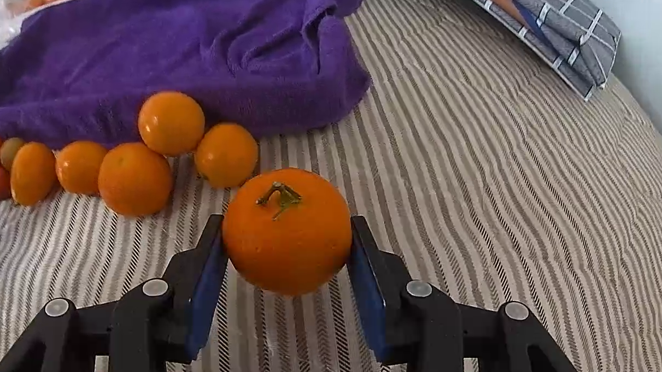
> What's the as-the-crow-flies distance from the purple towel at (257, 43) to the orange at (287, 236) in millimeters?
191 millimetres
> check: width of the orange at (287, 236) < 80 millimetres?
yes
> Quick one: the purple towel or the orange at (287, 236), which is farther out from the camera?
the purple towel
